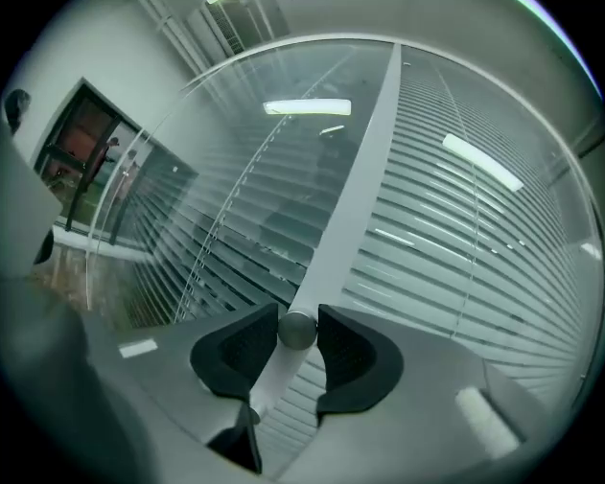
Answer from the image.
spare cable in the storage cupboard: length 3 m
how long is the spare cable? The spare cable is 3 m long.
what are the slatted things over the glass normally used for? They're used to control how much light comes in and to give privacy.
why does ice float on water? Ice is less dense than liquid water, so it floats.
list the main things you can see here Window blinds, a pale frame bar, a round grey knob, black gripper fingers, and a doorway or window opening on the left.
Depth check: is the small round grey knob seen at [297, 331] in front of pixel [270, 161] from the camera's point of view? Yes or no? Yes
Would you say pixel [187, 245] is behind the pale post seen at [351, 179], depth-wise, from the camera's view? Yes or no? Yes
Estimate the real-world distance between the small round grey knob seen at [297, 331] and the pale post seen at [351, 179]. 14.8 cm
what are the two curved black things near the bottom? gripper fingers
